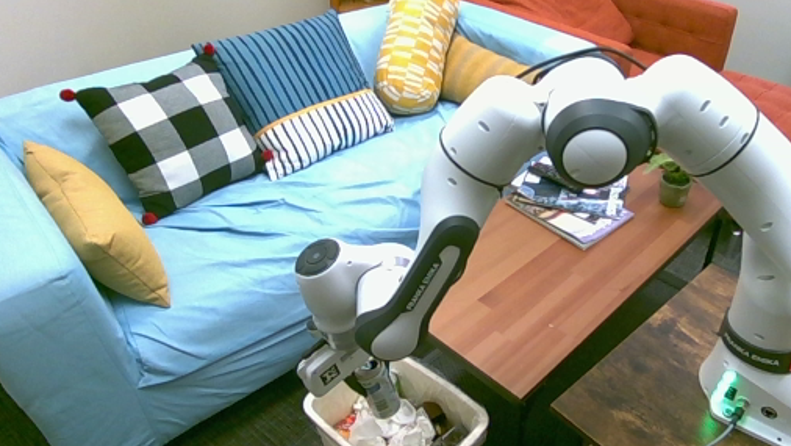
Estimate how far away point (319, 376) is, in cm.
97.3
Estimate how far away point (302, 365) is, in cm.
95.5
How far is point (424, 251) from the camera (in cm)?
79.3
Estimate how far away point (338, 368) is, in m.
0.997
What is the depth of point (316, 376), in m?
0.968
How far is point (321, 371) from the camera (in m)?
0.971
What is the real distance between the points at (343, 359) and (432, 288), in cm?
28.0
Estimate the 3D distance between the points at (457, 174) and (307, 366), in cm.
41.7
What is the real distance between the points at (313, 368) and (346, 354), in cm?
6.1
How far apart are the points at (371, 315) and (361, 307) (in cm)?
3.6
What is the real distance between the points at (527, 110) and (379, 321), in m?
0.340
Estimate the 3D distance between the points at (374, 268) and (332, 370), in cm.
21.3
